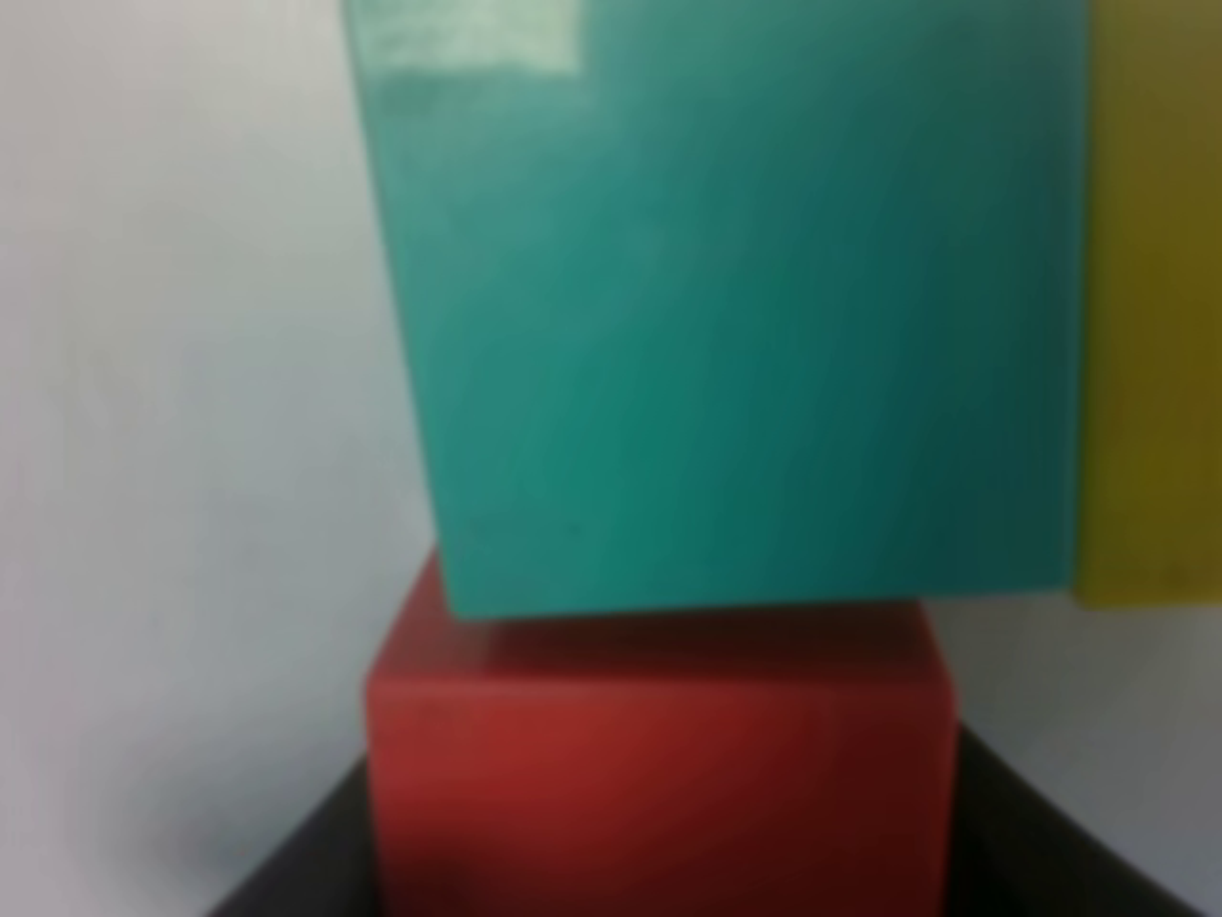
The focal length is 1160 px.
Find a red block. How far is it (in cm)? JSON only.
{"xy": [718, 763], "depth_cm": 8.5}
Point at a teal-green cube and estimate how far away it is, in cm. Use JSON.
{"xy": [736, 258], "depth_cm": 6.6}
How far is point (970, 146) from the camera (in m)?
0.07
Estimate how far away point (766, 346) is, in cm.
6.8
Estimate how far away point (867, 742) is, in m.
0.08
